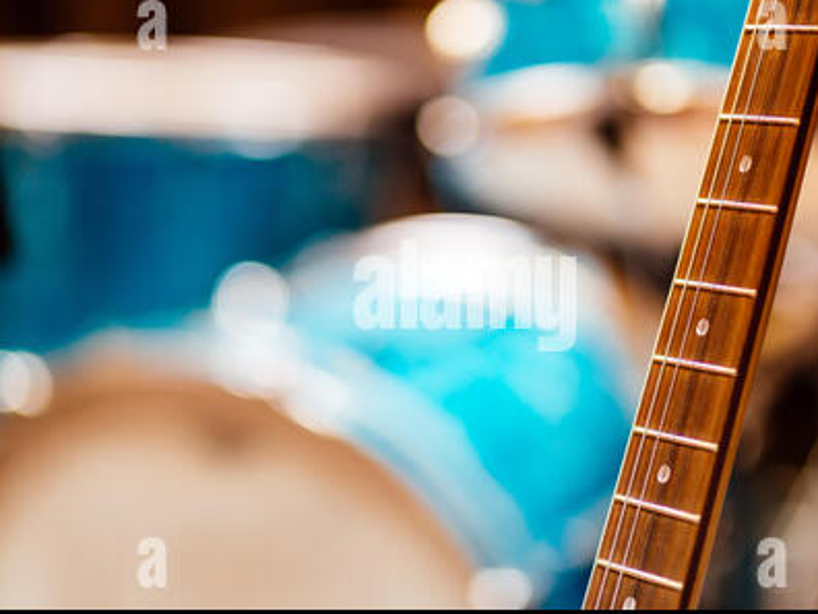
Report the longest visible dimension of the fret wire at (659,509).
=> 46 mm
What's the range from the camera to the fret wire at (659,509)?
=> 1039 mm
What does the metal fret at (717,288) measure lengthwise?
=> 43 mm
